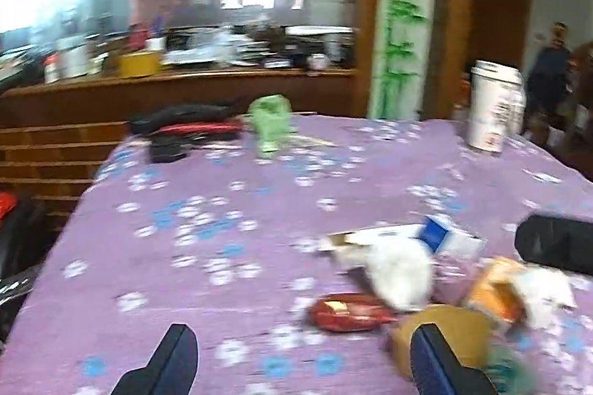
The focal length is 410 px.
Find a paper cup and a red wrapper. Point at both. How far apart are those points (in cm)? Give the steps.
Paper cup: pixel (495, 104), depth ≈ 69.5 cm
Red wrapper: pixel (350, 312), depth ≈ 30.5 cm
Gap in the image plane ≈ 44.9 cm
Depth gap = 69.5 − 30.5 = 39.0 cm
Distance = √(gap in the image plane² + depth gap²) = √(44.9² + 39.0²) = 59.5 cm
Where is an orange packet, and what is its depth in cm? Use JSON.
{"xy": [502, 291], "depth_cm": 33.9}
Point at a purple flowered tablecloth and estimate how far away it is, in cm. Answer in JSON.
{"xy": [242, 236], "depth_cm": 44.1}
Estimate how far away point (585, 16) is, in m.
3.772
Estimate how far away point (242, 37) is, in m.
0.941
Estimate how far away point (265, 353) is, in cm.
30.0
